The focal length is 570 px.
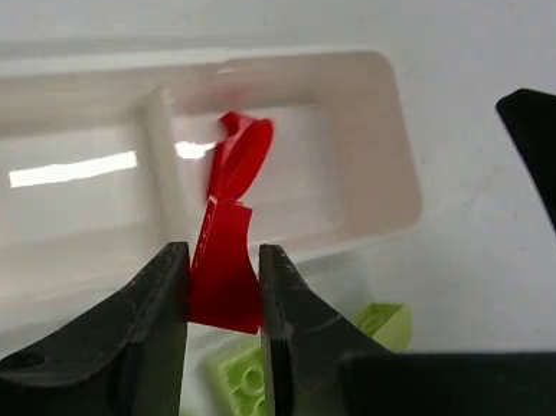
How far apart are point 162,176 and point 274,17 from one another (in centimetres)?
12.1

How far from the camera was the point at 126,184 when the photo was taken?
0.274m

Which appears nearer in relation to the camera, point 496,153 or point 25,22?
point 25,22

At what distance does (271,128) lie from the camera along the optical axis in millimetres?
279

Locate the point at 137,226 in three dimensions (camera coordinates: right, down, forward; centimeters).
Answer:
(-6.9, 0.9, 27.4)

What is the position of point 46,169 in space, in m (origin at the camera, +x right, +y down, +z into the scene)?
(-0.108, -0.018, 0.259)

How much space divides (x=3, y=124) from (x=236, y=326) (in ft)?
0.547

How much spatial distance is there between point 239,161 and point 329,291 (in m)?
0.096

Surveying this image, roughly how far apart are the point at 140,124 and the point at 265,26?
3.92 inches

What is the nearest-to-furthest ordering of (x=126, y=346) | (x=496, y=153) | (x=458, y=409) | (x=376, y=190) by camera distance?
(x=458, y=409), (x=126, y=346), (x=376, y=190), (x=496, y=153)

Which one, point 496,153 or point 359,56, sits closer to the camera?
point 359,56

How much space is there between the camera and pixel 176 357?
0.418 feet

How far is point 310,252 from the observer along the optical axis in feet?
0.835

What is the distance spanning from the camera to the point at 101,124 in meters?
0.271

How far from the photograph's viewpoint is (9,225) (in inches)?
9.80

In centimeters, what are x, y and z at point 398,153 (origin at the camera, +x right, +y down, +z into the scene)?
(6.2, -2.8, 29.3)

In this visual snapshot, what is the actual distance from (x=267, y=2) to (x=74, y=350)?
0.287 m

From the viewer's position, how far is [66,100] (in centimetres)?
24.0

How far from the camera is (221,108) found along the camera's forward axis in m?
0.301

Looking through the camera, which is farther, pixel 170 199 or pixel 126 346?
pixel 170 199

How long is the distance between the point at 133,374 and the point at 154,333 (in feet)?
0.054

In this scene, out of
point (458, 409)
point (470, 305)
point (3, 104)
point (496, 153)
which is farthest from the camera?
point (496, 153)

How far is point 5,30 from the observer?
261 millimetres
